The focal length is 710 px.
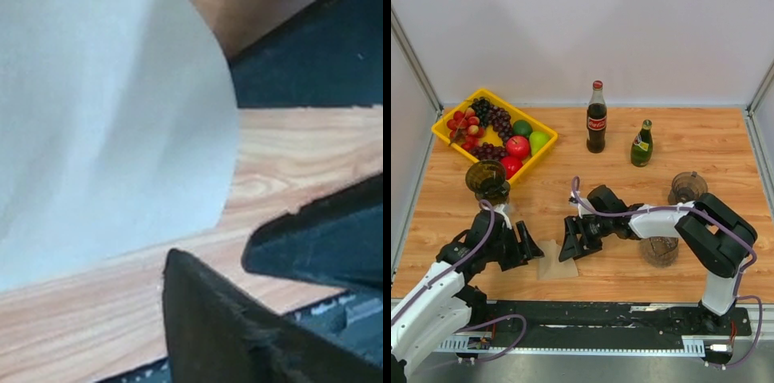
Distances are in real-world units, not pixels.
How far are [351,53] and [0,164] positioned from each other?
115 mm

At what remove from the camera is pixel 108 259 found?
0.24 meters

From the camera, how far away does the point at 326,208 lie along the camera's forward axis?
0.18m

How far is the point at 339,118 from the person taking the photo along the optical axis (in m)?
0.31

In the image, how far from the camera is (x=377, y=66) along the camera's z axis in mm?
239

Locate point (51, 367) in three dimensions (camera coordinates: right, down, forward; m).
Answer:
(-0.050, 0.063, 0.249)

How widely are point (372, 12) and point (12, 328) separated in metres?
0.15

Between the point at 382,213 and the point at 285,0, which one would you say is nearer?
the point at 382,213

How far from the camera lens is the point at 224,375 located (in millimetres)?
107

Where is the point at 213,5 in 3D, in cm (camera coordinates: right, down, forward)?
(0.6, -5.8, 22.7)

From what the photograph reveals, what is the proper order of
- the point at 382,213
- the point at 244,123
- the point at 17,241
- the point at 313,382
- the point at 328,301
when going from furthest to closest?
1. the point at 328,301
2. the point at 244,123
3. the point at 17,241
4. the point at 382,213
5. the point at 313,382

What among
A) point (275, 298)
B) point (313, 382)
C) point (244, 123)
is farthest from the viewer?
point (275, 298)

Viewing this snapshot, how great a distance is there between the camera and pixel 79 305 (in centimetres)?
24.4

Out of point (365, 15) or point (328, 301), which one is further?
point (328, 301)

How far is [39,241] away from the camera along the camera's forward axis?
0.704 ft

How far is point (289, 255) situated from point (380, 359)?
0.29 metres

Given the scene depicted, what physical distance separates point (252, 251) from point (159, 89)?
0.187ft

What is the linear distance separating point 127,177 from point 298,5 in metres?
0.09

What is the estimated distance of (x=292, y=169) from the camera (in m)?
0.30

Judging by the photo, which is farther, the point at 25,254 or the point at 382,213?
the point at 25,254

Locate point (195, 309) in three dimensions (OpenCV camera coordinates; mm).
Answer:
(0, 20, 123)

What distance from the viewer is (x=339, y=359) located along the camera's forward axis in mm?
97

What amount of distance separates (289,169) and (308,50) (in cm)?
8.1
